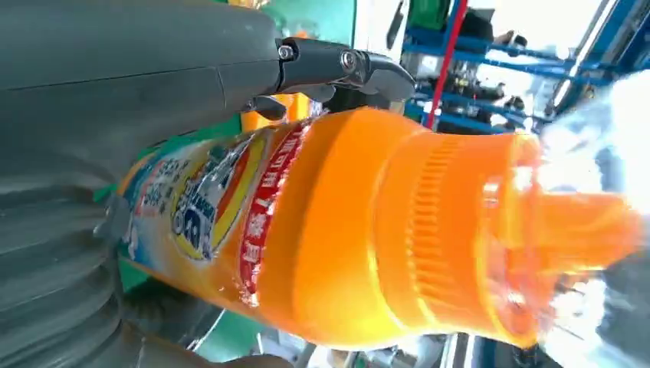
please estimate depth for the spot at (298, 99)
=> about 21.7 inches
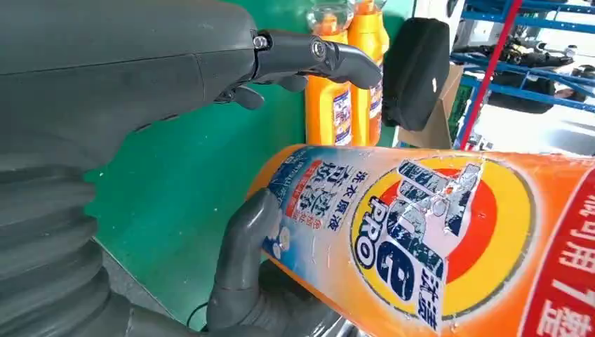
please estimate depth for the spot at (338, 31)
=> about 16.0 inches
